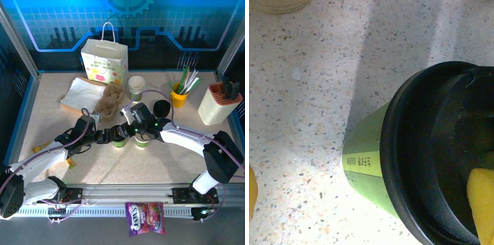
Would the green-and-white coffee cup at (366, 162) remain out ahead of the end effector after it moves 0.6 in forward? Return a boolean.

True

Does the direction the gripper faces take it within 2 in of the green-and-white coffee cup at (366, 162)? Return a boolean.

True

